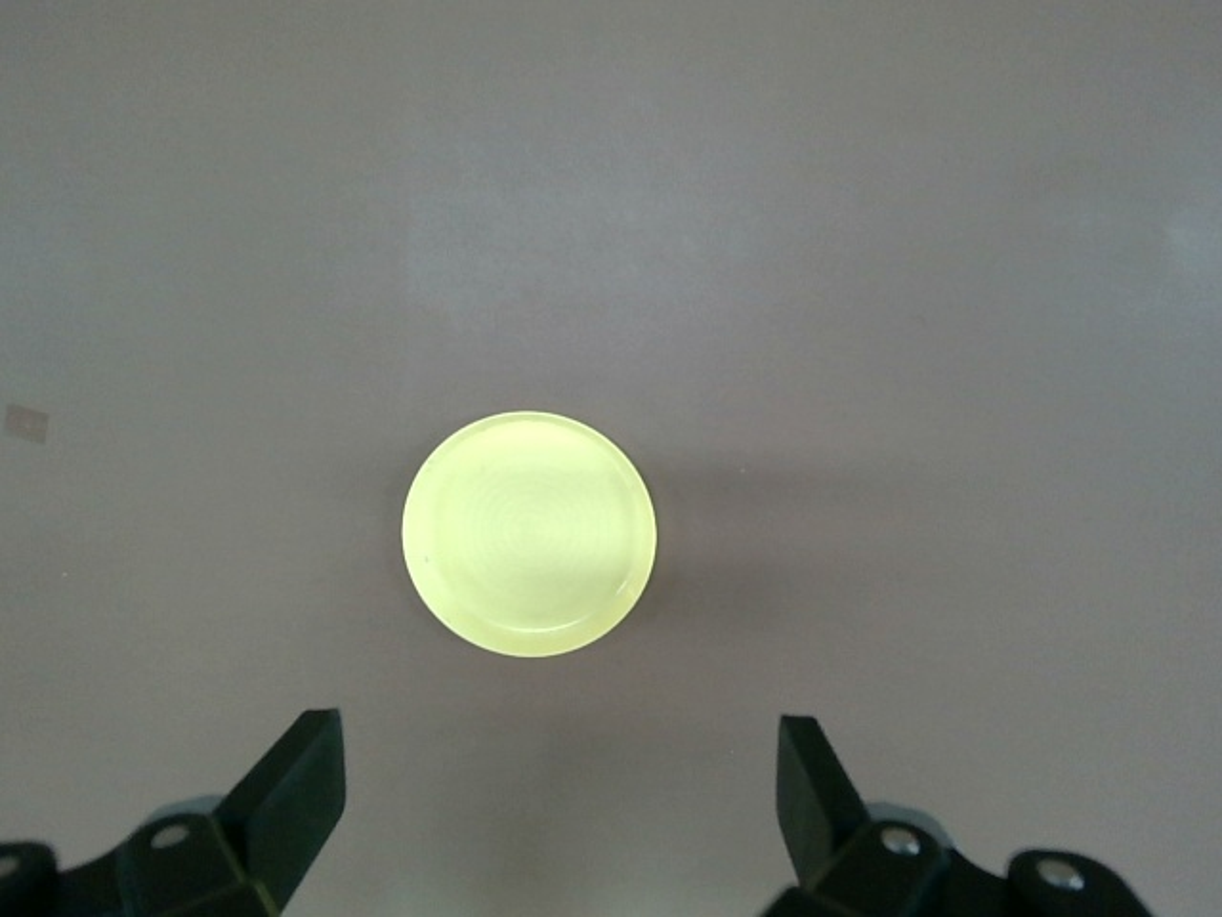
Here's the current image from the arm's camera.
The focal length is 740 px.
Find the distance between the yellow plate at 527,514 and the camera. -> Depth: 55.1 centimeters.
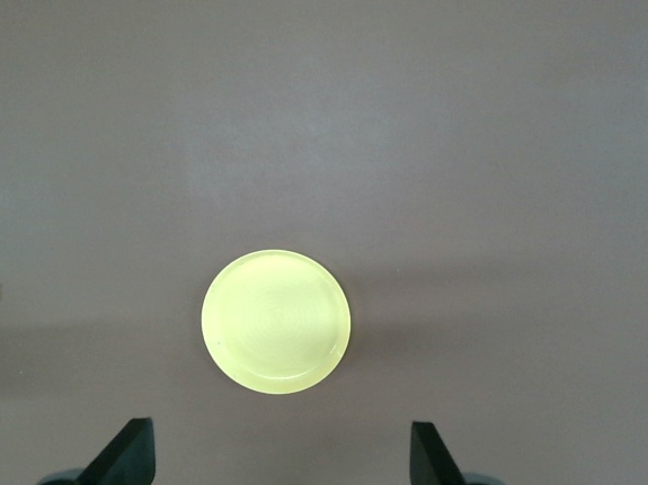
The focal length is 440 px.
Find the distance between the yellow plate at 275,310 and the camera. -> Depth: 55.1 centimeters.
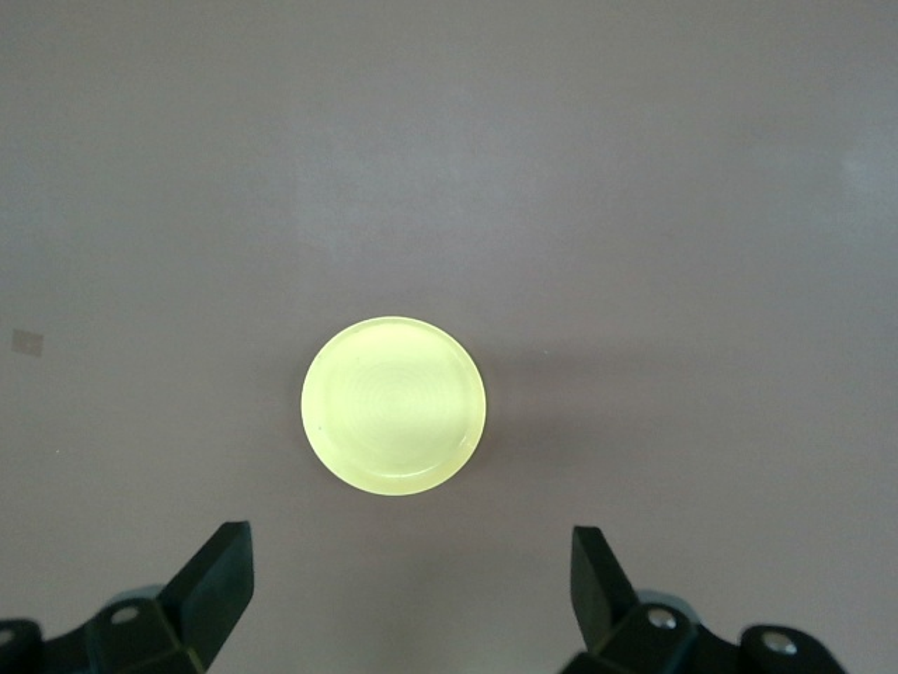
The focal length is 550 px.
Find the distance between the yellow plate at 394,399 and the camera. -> Depth: 55.9 centimeters.
